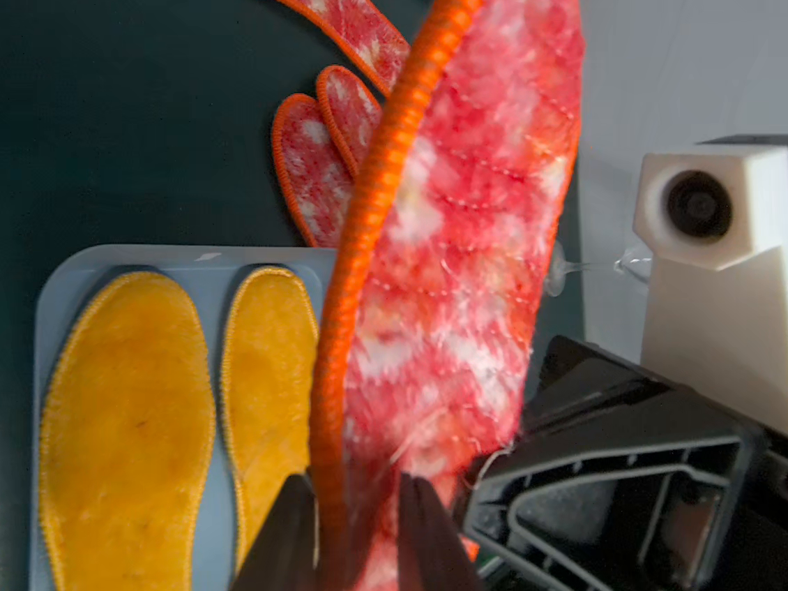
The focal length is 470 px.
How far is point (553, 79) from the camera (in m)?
0.109
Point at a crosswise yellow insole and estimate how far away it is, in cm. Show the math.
Location: (127, 414)
Edges: (40, 470), (206, 474)
Size in the image = √((206 - 40)² + (474 - 470)²) = 166 px
Physical size ≈ 7.4 cm
Distance = focal length × physical size / size in the image = 470 × 7.4 / 166 = 21.0 cm
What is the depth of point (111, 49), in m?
0.240
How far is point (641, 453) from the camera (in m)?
0.137
